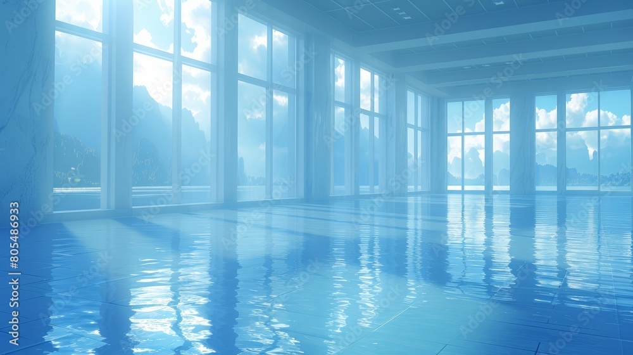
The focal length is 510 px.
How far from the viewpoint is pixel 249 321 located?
3.37 m

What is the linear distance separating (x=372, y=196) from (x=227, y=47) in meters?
13.1

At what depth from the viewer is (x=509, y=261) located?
234 inches

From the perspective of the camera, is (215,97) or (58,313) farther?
(215,97)

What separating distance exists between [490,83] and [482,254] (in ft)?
96.3

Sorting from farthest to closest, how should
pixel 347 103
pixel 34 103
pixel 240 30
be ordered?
pixel 347 103
pixel 240 30
pixel 34 103

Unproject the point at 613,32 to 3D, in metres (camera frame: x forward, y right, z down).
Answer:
(22.27, 12.82, -6.25)

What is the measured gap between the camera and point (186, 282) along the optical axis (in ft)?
15.2

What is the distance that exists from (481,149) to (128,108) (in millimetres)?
28653

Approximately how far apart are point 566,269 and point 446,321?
2697mm

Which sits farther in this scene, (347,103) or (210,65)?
(347,103)

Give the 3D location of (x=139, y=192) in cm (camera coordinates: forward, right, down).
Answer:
(3591, -1234, 104)

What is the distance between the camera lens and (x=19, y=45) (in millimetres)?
10430

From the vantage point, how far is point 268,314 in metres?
3.55

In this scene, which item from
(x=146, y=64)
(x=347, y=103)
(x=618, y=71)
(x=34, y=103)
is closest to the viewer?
(x=34, y=103)

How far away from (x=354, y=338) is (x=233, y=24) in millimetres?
15389

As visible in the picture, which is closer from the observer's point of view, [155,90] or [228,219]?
[228,219]

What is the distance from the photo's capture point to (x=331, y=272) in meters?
5.17

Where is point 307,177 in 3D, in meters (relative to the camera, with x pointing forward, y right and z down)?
(21.36, -0.35, -0.01)

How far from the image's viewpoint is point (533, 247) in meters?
7.21

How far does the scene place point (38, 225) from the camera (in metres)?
10.5

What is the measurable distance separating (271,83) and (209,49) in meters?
3.35

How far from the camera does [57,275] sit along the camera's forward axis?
4961 mm
